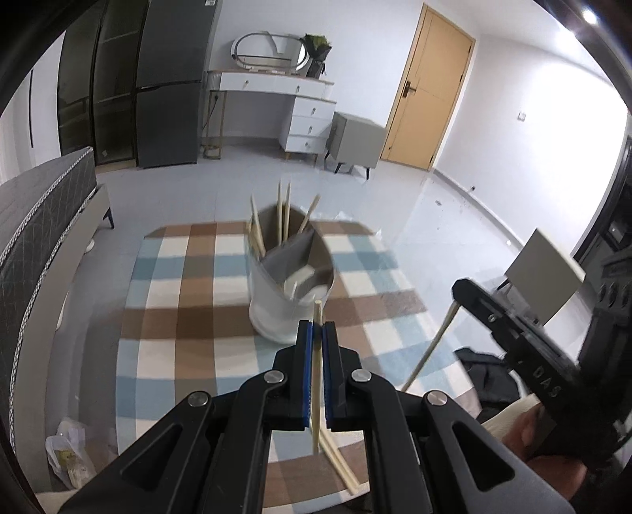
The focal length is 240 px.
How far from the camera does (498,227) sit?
210.4 cm

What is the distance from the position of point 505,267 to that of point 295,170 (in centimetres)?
183.0

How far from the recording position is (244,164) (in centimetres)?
165.5

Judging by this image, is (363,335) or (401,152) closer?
(363,335)

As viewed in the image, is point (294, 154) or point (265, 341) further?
point (294, 154)

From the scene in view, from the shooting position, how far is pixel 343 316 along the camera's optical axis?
1.393 ft

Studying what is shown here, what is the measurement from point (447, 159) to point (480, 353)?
2813mm

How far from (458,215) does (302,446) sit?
229.4 cm

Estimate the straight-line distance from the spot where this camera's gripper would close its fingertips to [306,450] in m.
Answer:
0.231

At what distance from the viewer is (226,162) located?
1632mm

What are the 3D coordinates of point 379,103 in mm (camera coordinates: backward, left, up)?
(-2053, -668, 1738)

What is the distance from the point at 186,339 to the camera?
0.324 meters

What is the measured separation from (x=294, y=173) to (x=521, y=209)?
231.6 cm

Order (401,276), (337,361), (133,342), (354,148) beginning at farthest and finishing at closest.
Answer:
(354,148) → (401,276) → (133,342) → (337,361)

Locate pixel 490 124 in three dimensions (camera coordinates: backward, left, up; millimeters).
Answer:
(-1886, -2020, 1680)

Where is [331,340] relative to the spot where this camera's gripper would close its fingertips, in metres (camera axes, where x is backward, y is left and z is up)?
(0.028, -0.007, 0.004)

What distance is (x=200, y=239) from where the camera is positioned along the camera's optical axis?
0.485 metres

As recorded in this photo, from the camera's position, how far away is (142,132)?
117.7 cm

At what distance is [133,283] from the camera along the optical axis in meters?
0.361

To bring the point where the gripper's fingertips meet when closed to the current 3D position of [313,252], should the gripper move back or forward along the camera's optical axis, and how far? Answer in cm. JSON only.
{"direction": "forward", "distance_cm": 22.1}

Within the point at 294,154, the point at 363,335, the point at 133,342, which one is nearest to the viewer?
the point at 133,342

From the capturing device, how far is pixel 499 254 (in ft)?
5.352

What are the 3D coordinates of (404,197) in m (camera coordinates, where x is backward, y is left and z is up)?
(-1.869, -0.740, 0.601)

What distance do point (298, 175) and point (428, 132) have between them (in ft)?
6.566

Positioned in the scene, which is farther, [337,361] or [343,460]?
[343,460]

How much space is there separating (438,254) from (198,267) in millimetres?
1329

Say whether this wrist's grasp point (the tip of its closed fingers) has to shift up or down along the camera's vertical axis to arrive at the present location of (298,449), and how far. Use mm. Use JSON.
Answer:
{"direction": "down", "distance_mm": 194}
